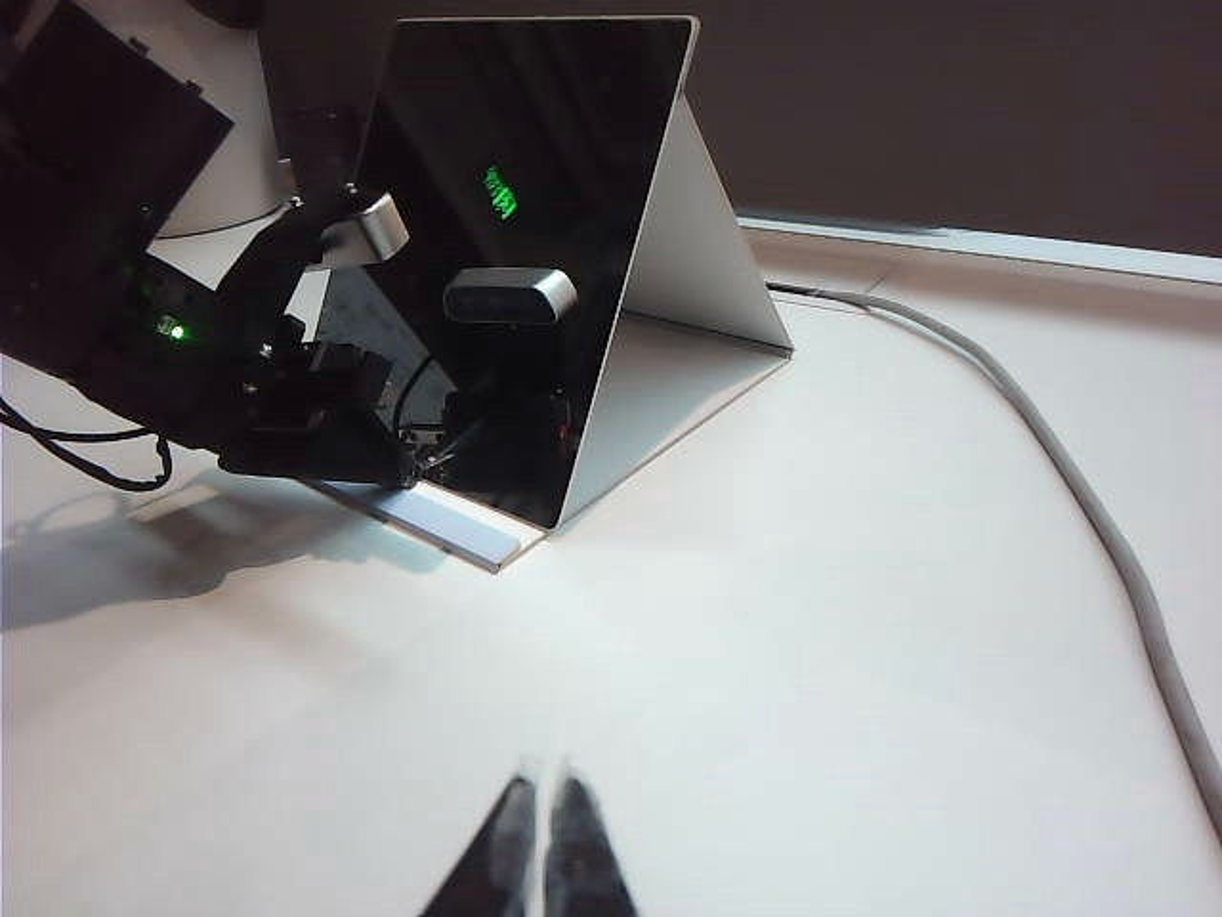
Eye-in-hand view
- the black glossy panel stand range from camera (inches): 15.3
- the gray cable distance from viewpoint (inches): 14.3
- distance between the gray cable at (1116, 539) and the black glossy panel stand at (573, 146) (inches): 11.3
